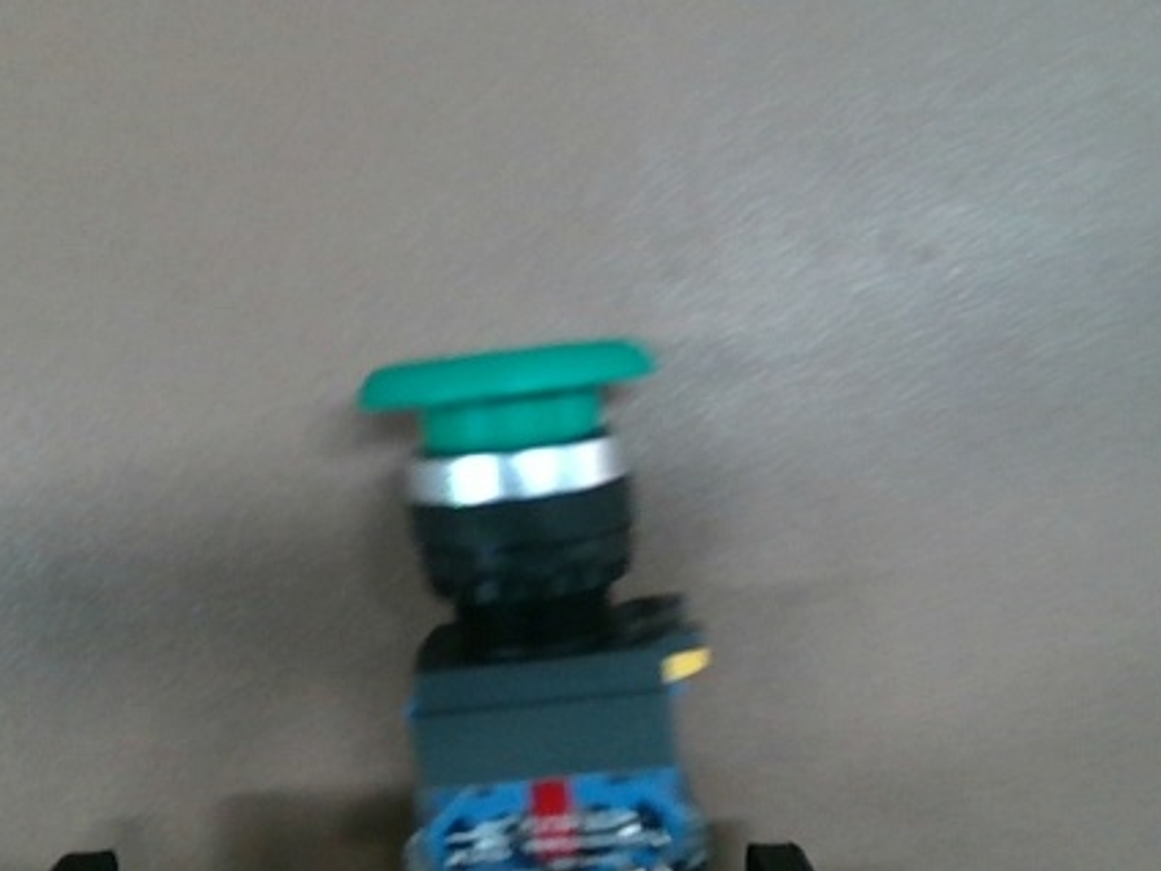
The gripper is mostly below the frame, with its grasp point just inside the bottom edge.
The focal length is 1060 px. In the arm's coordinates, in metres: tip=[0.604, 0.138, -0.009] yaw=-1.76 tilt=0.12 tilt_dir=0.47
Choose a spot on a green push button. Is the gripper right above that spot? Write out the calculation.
Green push button: pixel (502, 401)
Going straight down, the gripper lands at: (435, 866)
Offset right in the image ≈ 0.013 m
Offset up in the image ≈ 0.070 m
Image right, in the arm's axes = (cos(yaw), sin(yaw)) = (cos(-1.76), sin(-1.76)) = (-0.188, -0.982)
Image up, in the arm's axes = (-sin(yaw), cos(yaw)) = (0.982, -0.188)
Move = offset right · image right + offset up · image up = 0.013 · (-0.188, -0.982) + 0.070 · (0.982, -0.188) = (0.066, -0.026) m
Target = tip + move = (0.604, 0.138) + (0.066, -0.026) = (0.670, 0.112) m
Distance to move = √(0.066² + (-0.026)²) = 0.071 m
Lined up (within 0.02 m)? 0.071 ≥ 0.02, so no
